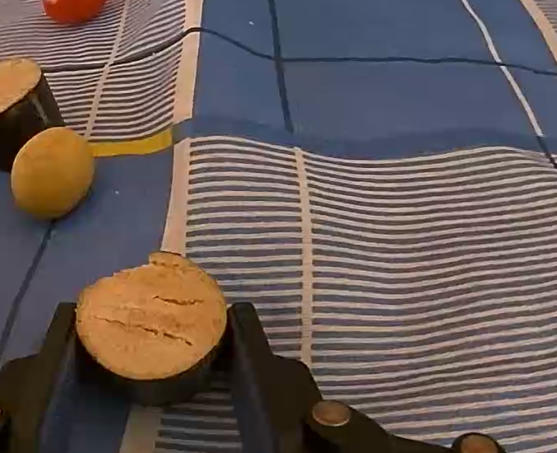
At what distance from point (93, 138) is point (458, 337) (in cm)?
13.4

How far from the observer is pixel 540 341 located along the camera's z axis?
0.121 metres

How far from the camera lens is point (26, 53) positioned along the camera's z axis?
199 millimetres

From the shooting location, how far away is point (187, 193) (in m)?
0.147

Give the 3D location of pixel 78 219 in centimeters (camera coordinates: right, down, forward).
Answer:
(-6.1, -0.2, 14.6)

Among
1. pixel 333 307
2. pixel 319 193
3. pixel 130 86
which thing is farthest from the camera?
pixel 130 86

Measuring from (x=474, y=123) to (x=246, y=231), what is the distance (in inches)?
3.71

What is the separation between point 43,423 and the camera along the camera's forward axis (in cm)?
7.2

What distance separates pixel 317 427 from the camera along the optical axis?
79 millimetres

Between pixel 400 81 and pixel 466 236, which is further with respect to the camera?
pixel 400 81

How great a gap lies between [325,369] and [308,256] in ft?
0.105

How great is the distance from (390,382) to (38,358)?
8.0 centimetres

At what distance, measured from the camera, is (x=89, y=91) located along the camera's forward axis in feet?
0.595

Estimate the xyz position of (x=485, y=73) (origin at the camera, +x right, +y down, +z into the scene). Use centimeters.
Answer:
(8.7, -5.8, 18.8)

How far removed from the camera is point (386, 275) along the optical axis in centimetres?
13.6

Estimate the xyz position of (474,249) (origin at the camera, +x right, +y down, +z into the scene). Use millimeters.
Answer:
(58, 8, 140)

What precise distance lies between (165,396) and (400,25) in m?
0.175

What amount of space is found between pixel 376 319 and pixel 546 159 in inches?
3.60

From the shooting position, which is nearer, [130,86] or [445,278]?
[445,278]

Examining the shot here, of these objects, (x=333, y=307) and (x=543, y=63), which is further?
(x=543, y=63)

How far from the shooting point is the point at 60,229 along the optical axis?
144mm

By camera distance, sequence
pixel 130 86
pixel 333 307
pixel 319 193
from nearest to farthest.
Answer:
pixel 333 307
pixel 319 193
pixel 130 86

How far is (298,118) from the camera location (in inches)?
6.76
